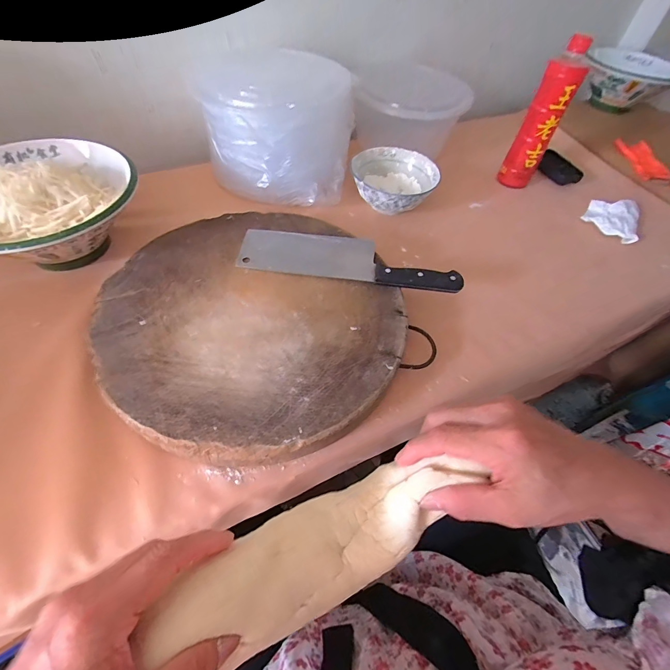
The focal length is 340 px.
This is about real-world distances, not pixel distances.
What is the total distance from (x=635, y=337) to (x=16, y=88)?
3.898ft

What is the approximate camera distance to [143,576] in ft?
0.549

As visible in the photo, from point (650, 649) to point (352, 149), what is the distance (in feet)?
2.657

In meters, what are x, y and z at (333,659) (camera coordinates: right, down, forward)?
(-0.002, 0.297, 0.316)

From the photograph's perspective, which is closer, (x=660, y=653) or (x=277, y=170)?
(x=660, y=653)

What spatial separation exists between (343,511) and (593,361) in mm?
835

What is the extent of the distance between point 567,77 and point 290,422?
656 millimetres

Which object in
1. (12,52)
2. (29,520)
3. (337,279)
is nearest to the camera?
(29,520)

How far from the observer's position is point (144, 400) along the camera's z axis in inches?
13.12

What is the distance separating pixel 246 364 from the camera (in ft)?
1.201

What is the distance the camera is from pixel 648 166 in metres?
0.690

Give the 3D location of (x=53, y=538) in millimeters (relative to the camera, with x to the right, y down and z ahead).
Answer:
(-241, 174, 296)

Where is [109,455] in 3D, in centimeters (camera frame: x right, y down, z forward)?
(-22.1, 11.8, 33.8)

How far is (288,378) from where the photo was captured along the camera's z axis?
36.1cm

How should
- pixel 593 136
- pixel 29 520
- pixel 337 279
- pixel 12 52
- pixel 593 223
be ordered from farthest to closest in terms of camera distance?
1. pixel 593 136
2. pixel 593 223
3. pixel 12 52
4. pixel 337 279
5. pixel 29 520

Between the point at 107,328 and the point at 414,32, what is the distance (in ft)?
2.613

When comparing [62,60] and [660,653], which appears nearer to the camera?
[660,653]

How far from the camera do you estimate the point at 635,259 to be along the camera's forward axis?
0.644 m

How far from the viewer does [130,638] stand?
0.161 metres

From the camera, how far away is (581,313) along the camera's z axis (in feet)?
2.340

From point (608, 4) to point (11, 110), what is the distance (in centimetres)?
133.3

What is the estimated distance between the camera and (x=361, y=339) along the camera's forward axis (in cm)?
39.8

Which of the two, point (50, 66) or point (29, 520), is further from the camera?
point (50, 66)
